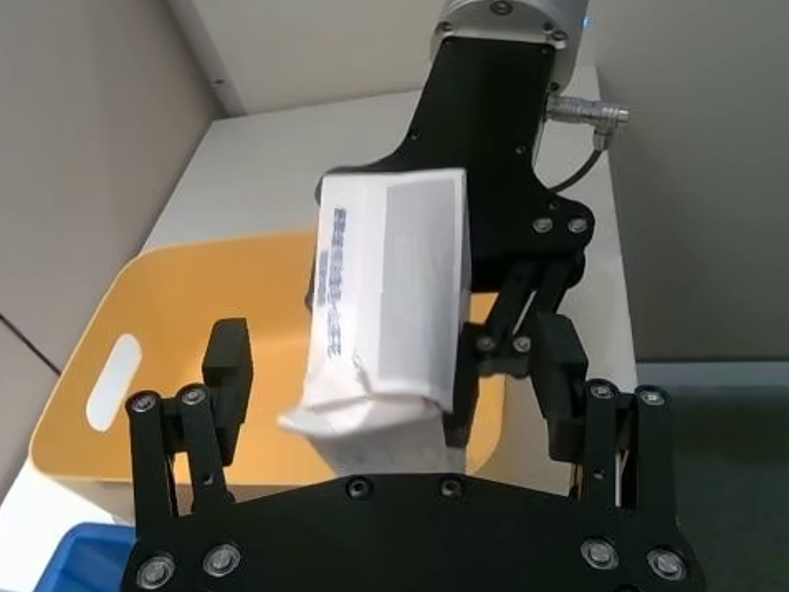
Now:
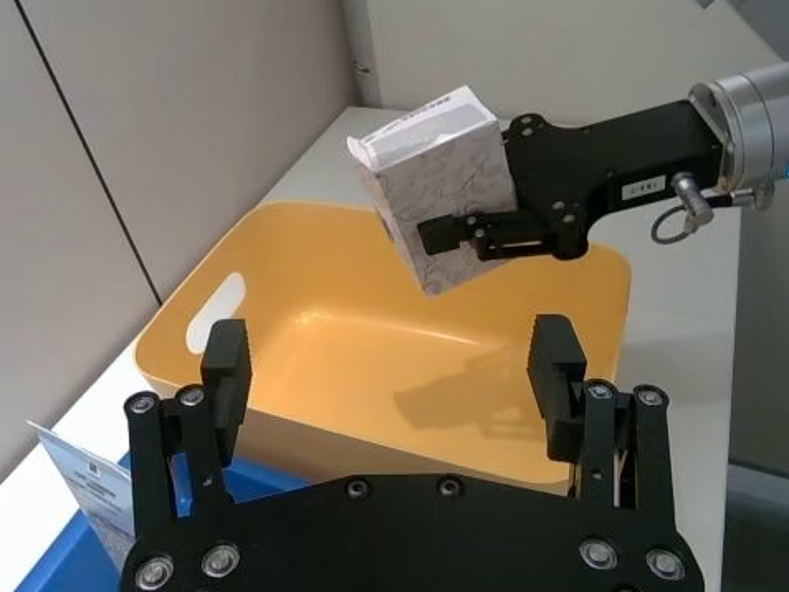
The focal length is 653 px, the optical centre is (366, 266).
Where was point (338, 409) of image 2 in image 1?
[264, 442]
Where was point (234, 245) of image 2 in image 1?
[113, 310]
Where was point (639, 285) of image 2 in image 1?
hidden
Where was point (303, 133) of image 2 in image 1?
[171, 162]
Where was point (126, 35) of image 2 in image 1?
out of view
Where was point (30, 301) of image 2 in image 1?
out of view
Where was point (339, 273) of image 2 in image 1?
[233, 305]
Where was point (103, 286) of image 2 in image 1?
out of view
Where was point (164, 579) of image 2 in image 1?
on the gripper
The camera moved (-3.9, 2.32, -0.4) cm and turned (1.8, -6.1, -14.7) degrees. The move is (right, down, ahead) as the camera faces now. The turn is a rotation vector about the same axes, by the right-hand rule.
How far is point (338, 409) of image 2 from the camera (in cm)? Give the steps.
Same point in image 1: (264, 442)
Lens distortion: small
With the camera's turn undone = (264, 442) rotated by (-1.8, 6.1, 14.7) degrees = (290, 439)
Disparity in x = 290 - 338 = -48 px
Pixels from centre = 290 - 366 = -76 px
Depth = (focal length × move right - pixels from centre × move ahead) / disparity = (653 × (-3.9) - (-76) × (-0.4)) / (-48) = (-2546.7 - 30.4) / (-48) = -2577.1 / (-48) = 53.7 cm
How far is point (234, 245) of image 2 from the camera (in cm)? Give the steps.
Same point in image 1: (113, 310)
Lens distortion: small
With the camera's turn undone = (113, 310) rotated by (-1.8, 6.1, 14.7) degrees = (184, 274)
Disparity in x = 184 - 234 = -50 px
Pixels from centre = 184 - 366 = -182 px
Depth = (focal length × move right - pixels from centre × move ahead) / disparity = (653 × (-3.9) - (-182) × (-0.4)) / (-50) = (-2546.7 - 72.8) / (-50) = -2619.5 / (-50) = 52.4 cm
